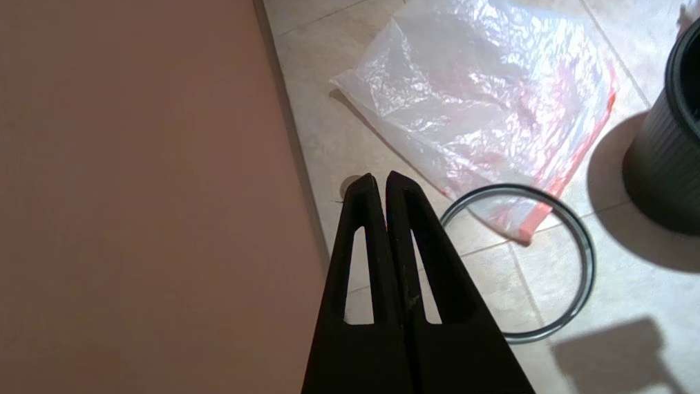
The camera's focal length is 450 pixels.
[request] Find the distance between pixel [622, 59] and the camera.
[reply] 80.5 cm
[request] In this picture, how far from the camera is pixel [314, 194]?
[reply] 87.8 cm
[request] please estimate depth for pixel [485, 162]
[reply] 80.6 cm
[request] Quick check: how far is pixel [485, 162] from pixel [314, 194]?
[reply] 32.4 cm
